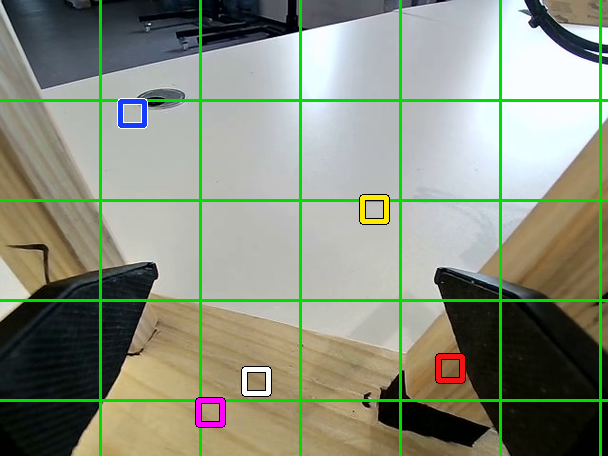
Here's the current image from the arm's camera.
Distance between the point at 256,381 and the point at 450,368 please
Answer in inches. It comes to 3.5 in.
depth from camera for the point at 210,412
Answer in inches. Roughly 5.2 in.
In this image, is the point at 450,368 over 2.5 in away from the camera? yep
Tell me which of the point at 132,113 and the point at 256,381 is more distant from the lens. I think the point at 132,113.
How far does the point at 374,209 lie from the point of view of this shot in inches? Maybe 9.7 in.
